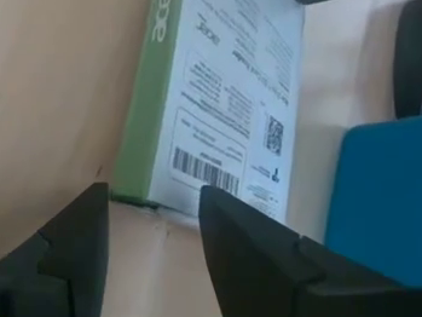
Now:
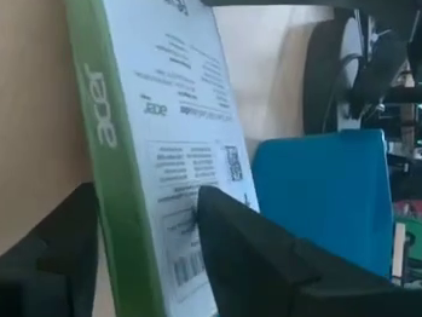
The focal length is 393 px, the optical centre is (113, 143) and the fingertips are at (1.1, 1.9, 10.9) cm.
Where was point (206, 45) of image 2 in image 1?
[285, 32]
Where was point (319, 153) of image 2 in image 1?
[416, 136]
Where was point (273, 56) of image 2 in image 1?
[358, 42]
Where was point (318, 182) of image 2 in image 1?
[417, 165]
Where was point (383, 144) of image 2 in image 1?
out of view
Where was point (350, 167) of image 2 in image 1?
out of view
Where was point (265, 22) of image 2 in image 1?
[349, 11]
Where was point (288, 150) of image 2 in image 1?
[378, 135]
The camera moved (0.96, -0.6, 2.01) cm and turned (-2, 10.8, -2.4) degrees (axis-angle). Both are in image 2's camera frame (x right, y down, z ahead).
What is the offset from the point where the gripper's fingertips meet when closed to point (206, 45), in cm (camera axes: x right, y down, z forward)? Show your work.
In image 1: (285, 32)
Lens distortion: too large to triangulate
Depth by eye ≈ 14.4 cm
Right of the camera = (x - centre x) * depth / focal length = (206 - 113) * 14.4 / 393 = 3.4 cm
Down from the camera = (y - centre y) * depth / focal length = (45 - 143) * 14.4 / 393 = -3.6 cm
Offset = (right, down, depth) - fingertips = (3.4, -3.6, 14.4) - (1.1, 1.9, 10.9) = (2.3, -5.5, 3.5) cm
Between the fingers? no
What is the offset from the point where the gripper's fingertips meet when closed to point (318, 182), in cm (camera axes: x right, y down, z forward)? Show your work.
In image 1: (417, 165)
Lens distortion: too large to triangulate
Depth by eye ≈ 20.8 cm
Right of the camera ≈ 11.0 cm
Down from the camera ≈ 2.1 cm
Offset = (right, down, depth) - fingertips = (11.0, 2.1, 20.8) - (1.1, 1.9, 10.9) = (9.9, 0.2, 9.9) cm
Between the fingers? no
